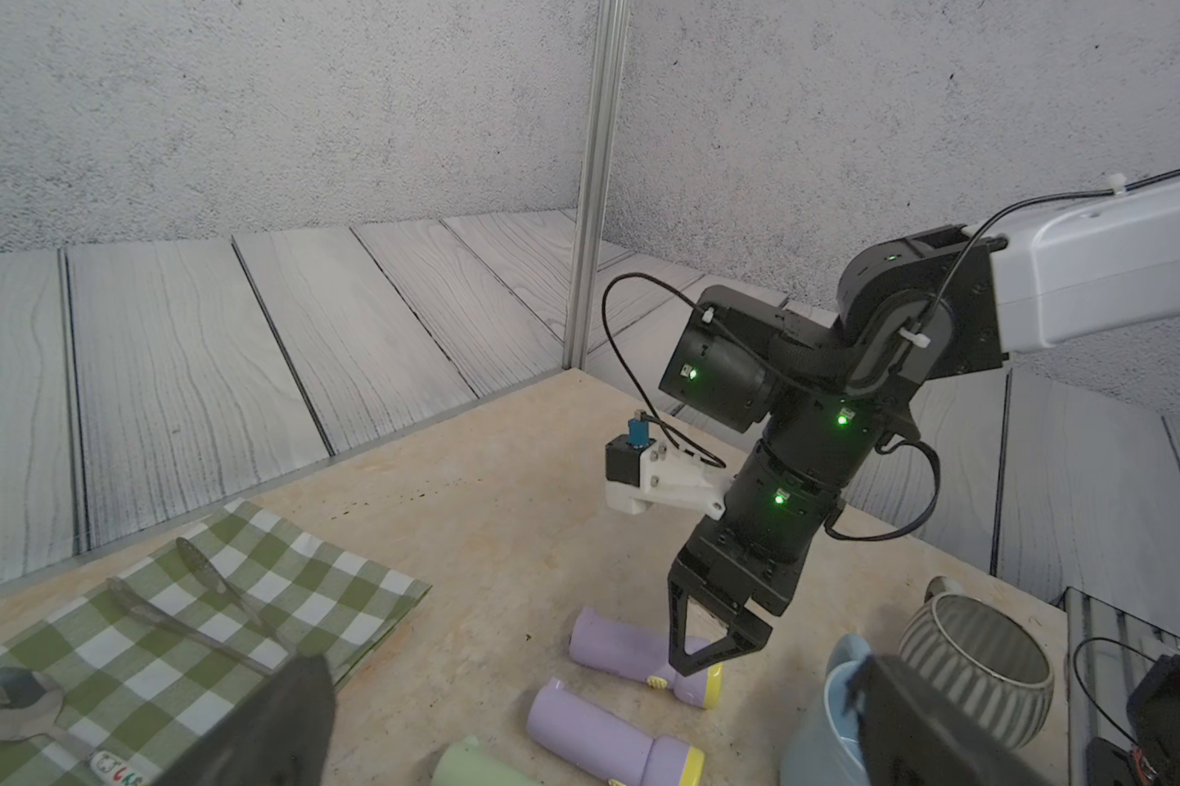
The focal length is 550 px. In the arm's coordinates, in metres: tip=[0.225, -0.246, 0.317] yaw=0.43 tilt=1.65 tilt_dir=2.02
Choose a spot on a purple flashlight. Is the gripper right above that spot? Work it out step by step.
Purple flashlight: at (632, 646)
Where the gripper would land: below the image
Gap right in the image ≈ 0.079 m
Gap up in the image ≈ 0.262 m
Image right, in the arm's axes = (cos(yaw), sin(yaw)) = (cos(0.43), sin(0.43)) = (0.909, 0.417)
Image up, in the arm's axes = (-sin(yaw), cos(yaw)) = (-0.417, 0.909)
Move = gap right × image right + gap up × image up = 0.079 × (0.909, 0.417) + 0.262 × (-0.417, 0.909) = (-0.037, 0.271) m
Target = tip + move = (0.225, -0.246) + (-0.037, 0.271) = (0.188, 0.025) m
Length of the move = √((-0.037)² + 0.271²) = 0.274 m
Lined up (within 0.02 m)? 0.274 ≥ 0.02, so no
